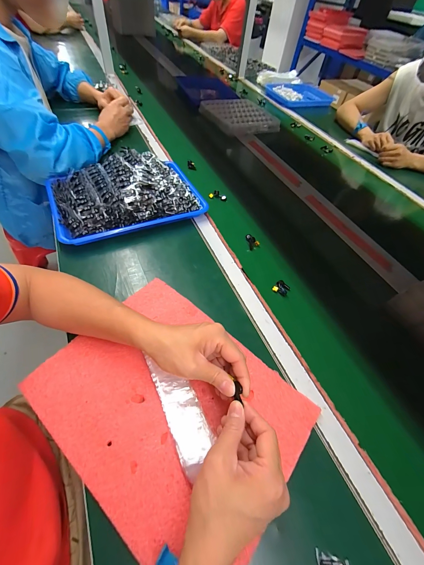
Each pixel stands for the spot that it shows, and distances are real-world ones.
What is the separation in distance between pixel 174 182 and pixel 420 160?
0.910m

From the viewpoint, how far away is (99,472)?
282mm

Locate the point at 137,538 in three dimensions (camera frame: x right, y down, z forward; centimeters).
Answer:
(-7.9, 27.3, 25.3)

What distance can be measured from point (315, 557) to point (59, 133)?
34.62 inches

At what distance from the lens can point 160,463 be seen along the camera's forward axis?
29.4cm

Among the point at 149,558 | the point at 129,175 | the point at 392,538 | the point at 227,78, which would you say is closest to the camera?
the point at 149,558

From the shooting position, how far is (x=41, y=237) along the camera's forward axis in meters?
0.828

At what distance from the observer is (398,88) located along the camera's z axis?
3.138 ft

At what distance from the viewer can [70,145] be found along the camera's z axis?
58.8 cm

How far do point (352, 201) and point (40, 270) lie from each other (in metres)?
1.315

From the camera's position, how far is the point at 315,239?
1.400 m

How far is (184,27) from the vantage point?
174.8 cm

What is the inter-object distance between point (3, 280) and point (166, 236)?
0.316 meters

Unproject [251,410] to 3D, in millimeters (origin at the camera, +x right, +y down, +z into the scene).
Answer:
(45, 150, 276)

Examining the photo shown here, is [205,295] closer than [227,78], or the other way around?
[205,295]

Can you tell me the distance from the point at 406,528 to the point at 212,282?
424 mm

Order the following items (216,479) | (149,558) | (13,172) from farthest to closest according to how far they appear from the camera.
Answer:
(13,172) > (149,558) > (216,479)

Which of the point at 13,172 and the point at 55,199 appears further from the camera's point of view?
the point at 13,172

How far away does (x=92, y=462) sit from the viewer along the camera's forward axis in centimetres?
28.7

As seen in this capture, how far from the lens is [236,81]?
1.315 m

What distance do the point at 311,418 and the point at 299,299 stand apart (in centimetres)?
23.6

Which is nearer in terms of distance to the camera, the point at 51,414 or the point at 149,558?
the point at 149,558

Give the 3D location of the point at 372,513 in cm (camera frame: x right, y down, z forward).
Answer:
(19.9, 28.6, 29.4)
